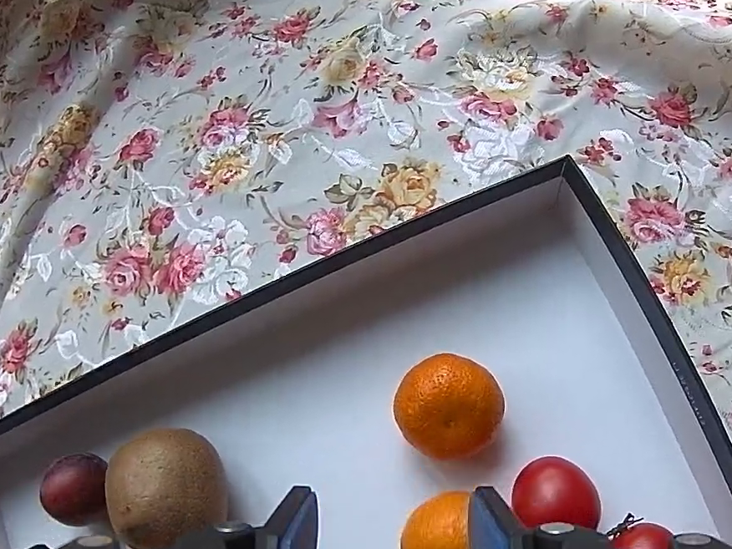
<question>Suppose someone rolled the kiwi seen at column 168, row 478 directly at the orange seen at column 446, row 402. Would it head toward the left or right of the photo?</question>
<answer>right</answer>
<question>If the orange seen at column 446, row 402 had been mistakenly moved to exactly where the kiwi is, which way would it need to go back in the image, left or right?</question>
<answer>right</answer>
<question>Cropping away the half of the image with the part of the black-rimmed white box seen at column 521, row 278, which half would be kept, left or right?</question>
<answer>left</answer>
